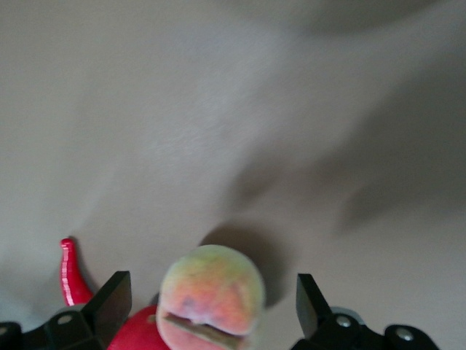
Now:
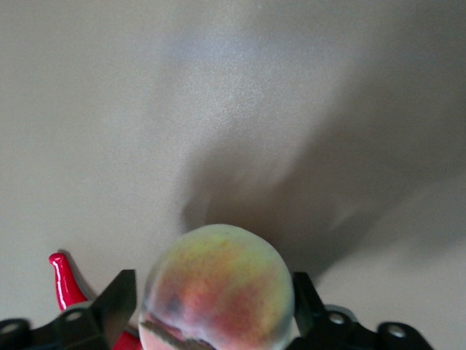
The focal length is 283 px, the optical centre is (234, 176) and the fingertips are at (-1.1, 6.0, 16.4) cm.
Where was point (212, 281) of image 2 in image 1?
[211, 283]
